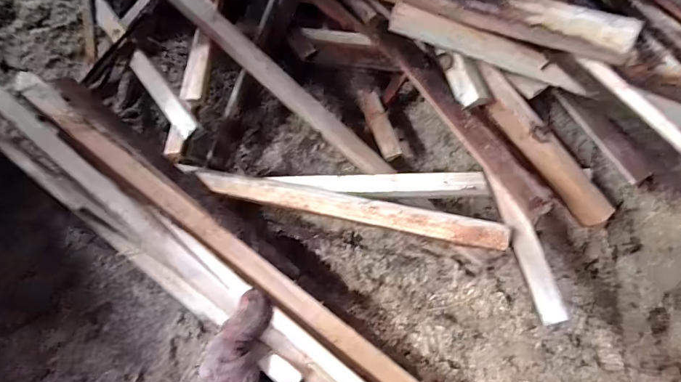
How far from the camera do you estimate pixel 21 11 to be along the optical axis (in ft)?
1.85

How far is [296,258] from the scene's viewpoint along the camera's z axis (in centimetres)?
43.4

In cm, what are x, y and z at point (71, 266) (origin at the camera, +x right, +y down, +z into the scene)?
(-29.4, 8.3, 46.1)

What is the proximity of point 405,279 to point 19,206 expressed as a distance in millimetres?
448

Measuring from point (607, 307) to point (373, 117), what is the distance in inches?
11.94

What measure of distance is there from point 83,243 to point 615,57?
0.53 meters

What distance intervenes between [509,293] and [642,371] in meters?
0.15

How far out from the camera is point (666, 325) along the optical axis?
0.39 metres

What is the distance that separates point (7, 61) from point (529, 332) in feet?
2.28

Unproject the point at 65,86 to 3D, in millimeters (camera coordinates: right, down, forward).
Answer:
(-264, -99, 412)

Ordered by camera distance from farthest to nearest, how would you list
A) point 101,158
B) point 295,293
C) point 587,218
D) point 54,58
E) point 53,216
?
point 54,58 > point 53,216 > point 101,158 > point 295,293 > point 587,218

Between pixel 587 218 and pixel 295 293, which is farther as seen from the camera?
pixel 295 293

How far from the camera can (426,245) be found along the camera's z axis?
0.42 metres

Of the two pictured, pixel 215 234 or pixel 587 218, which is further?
pixel 215 234

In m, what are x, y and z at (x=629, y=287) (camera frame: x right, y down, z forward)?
(0.298, 0.100, 0.407)

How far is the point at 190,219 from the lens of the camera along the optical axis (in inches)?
15.18

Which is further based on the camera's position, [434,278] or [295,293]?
[434,278]

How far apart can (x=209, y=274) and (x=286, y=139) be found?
0.18 metres

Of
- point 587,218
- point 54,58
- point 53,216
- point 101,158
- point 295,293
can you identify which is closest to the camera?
point 587,218

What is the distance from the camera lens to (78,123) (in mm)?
414

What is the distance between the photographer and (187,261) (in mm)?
379

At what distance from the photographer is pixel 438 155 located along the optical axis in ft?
1.47

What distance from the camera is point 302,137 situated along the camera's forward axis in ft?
1.58
